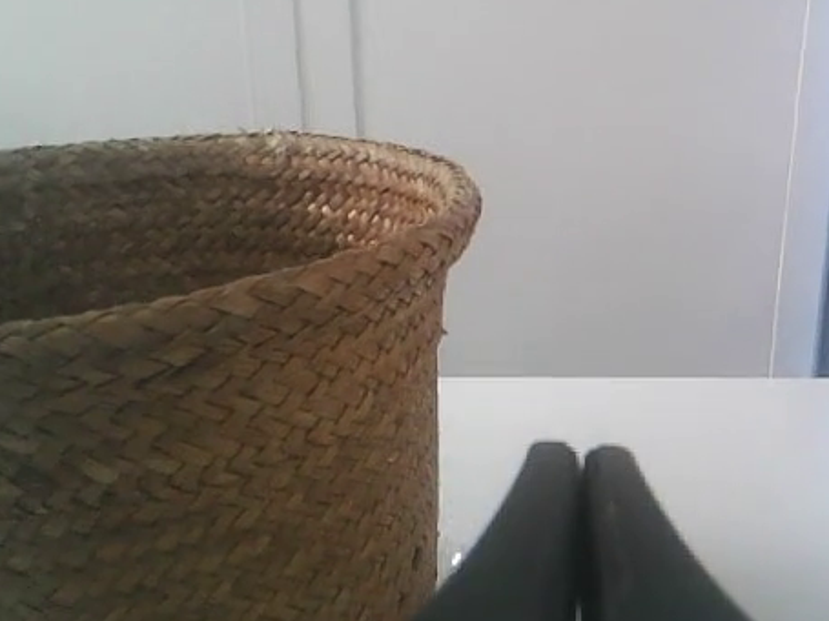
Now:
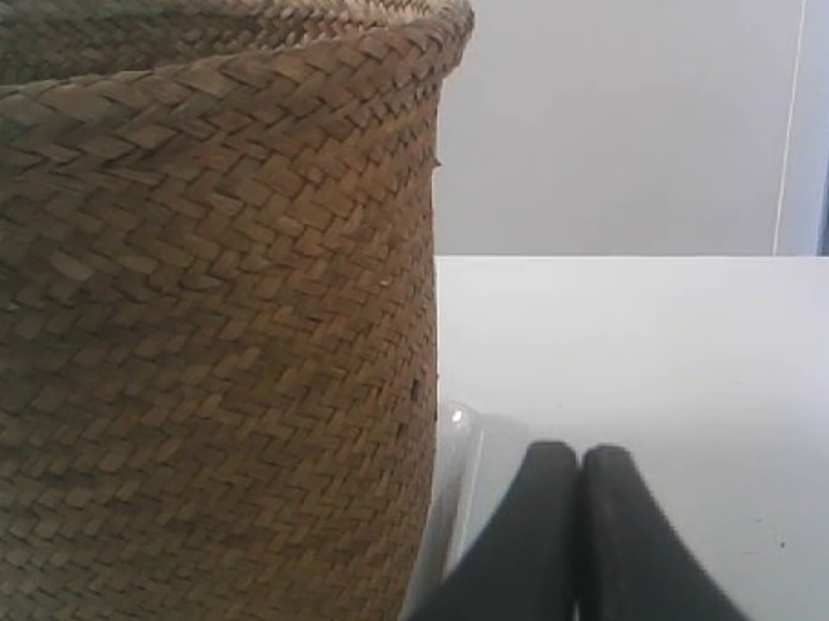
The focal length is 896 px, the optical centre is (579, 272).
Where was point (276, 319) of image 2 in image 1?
[287, 507]
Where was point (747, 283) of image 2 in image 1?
[744, 406]
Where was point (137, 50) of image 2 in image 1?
[160, 208]
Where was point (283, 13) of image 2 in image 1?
[301, 175]
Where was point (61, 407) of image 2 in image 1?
[79, 599]
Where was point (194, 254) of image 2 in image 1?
[214, 452]
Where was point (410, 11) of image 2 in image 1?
[422, 184]
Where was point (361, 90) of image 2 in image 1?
[377, 293]
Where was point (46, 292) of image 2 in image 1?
[73, 495]
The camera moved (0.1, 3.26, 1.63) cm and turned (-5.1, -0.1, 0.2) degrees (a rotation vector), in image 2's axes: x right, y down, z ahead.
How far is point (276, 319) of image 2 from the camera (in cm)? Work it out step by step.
In image 1: (287, 507)
Lens distortion: small
Corrected for the turn = (287, 507) rotated by (5.1, 0.1, -0.2) degrees = (295, 424)
Disparity in y = 424 − 319 = 105 px
Pixels from centre = 424 − 272 = 152 px
Depth = (focal length × move down − pixels from centre × move ahead) ÷ disparity = (896 × 3.26 − 152 × 1.63) ÷ 105 = (2920.96 − 247.76) ÷ 105 = 2673.2 ÷ 105 = 25.5 cm
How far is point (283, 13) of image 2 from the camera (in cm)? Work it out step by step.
In image 1: (301, 175)
Lens distortion: small
Corrected for the turn = (301, 175) rotated by (5.1, 0.1, -0.2) degrees = (298, 94)
Disparity in y = 94 − 13 = 81 px
Pixels from centre = 94 − 272 = -178 px
Depth = (focal length × move down − pixels from centre × move ahead) ÷ disparity = (896 × 3.26 − (-178) × 1.63) ÷ 81 = (2920.96 − (-290.14)) ÷ 81 = 3211.1 ÷ 81 = 39.6 cm
